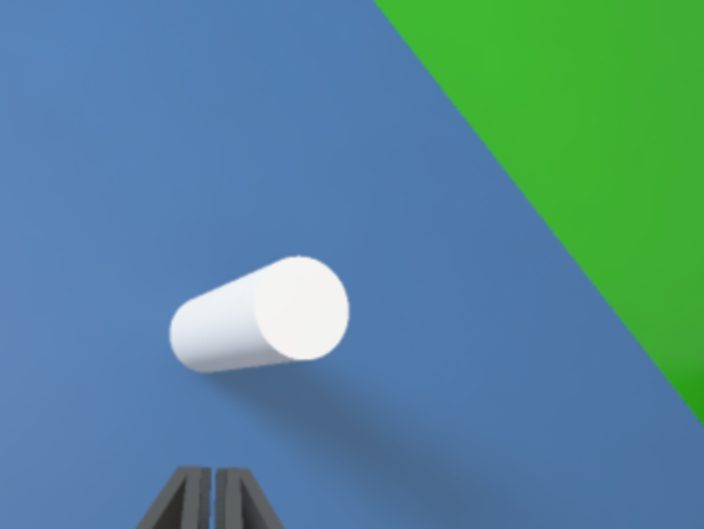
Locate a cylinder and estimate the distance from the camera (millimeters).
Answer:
[262, 318], 201 millimeters

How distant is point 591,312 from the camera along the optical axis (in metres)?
0.36

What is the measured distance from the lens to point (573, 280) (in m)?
0.36

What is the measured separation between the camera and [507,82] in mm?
1536

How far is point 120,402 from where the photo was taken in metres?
0.26

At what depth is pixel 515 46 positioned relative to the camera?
1.56 meters
